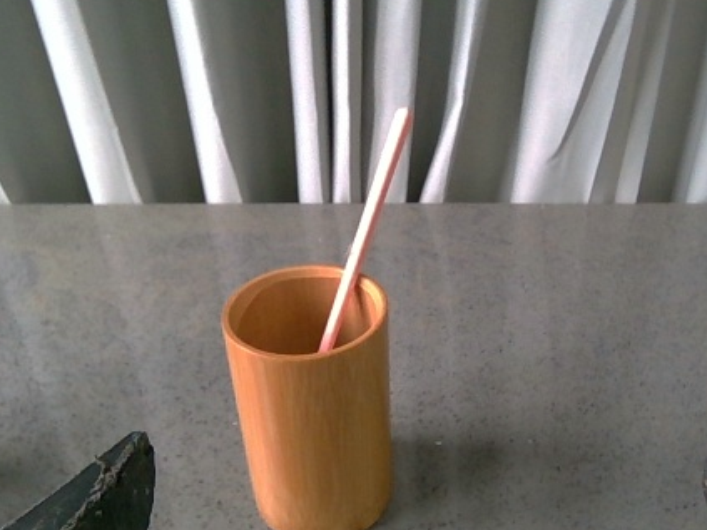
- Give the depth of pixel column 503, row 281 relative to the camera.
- approx. 0.577 m
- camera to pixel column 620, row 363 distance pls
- approx. 0.476 m
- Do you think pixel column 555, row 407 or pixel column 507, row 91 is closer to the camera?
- pixel column 555, row 407
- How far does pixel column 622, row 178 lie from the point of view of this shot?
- approx. 0.687 m
